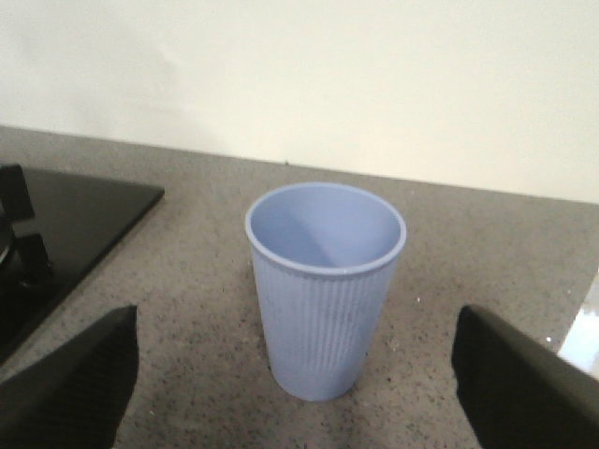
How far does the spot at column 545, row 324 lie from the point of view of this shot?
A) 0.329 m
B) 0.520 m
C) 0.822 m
A) 0.329 m
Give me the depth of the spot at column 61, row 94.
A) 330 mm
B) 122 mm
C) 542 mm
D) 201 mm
C) 542 mm
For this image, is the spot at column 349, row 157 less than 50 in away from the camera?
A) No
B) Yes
B) Yes
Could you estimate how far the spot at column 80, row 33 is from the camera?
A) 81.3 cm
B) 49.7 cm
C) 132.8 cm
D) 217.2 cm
B) 49.7 cm
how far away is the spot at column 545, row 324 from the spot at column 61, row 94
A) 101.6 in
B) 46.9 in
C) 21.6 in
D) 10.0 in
C) 21.6 in
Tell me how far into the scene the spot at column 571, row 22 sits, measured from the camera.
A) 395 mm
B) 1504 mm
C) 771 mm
A) 395 mm
